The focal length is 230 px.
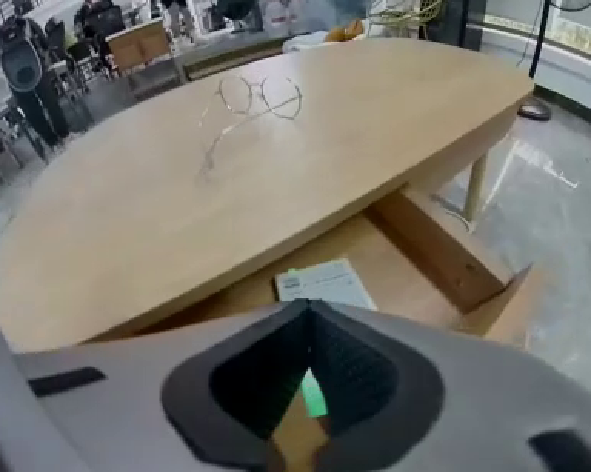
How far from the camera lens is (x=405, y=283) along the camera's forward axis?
0.681 ft

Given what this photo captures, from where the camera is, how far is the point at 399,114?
0.21 meters

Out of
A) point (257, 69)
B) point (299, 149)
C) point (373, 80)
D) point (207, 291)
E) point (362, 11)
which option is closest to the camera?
point (207, 291)

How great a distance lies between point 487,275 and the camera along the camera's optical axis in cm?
15.8

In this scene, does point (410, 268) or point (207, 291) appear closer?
point (207, 291)

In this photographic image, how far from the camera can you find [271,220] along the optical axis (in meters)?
0.15

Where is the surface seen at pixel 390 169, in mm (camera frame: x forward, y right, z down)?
(162, 73, -49)

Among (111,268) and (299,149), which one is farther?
(299,149)

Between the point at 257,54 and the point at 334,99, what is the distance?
2.64 meters

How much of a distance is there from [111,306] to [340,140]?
221mm

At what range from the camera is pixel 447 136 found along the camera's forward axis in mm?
175

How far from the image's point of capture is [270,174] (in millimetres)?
183

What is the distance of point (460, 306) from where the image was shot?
0.19m

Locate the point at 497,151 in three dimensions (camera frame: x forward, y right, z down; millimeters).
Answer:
(762, 900, -334)

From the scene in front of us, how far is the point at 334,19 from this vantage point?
155.6 centimetres

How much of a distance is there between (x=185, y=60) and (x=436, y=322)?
10.245 ft

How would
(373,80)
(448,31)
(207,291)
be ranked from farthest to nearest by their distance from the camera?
(448,31) > (373,80) > (207,291)

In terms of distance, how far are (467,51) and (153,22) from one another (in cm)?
264.2

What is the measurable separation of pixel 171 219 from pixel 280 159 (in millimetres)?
103

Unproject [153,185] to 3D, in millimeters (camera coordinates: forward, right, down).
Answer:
(204, -140, -44)

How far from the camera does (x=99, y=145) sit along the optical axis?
12.16 inches

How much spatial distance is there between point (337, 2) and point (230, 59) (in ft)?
4.38
